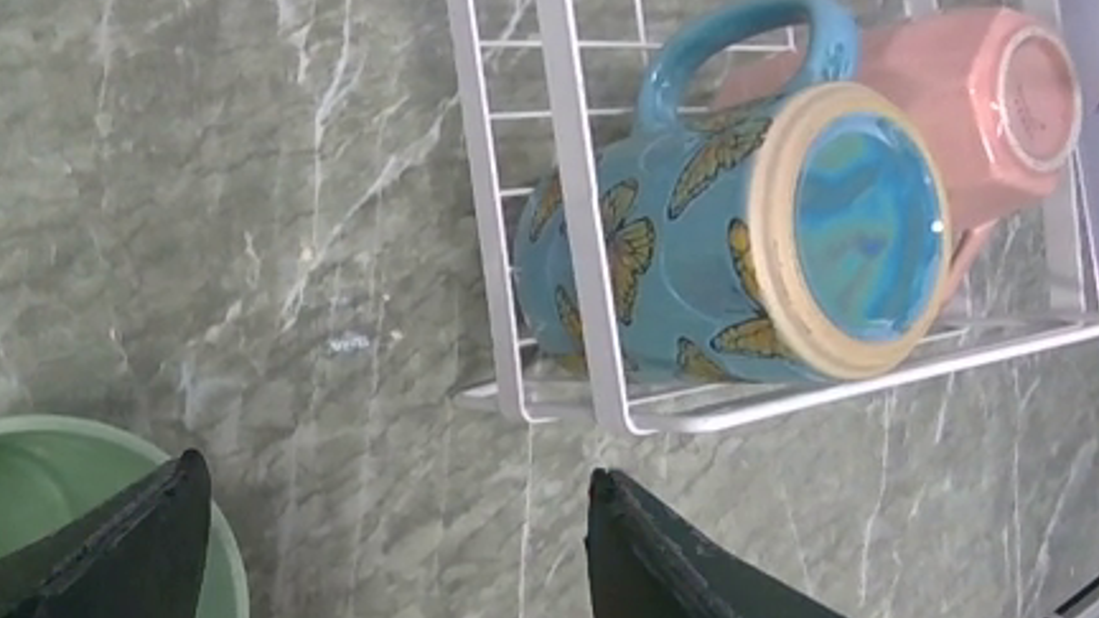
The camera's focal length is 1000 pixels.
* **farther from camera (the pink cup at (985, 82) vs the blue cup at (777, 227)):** pink cup
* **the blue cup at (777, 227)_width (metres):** 0.10
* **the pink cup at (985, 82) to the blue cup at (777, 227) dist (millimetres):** 112
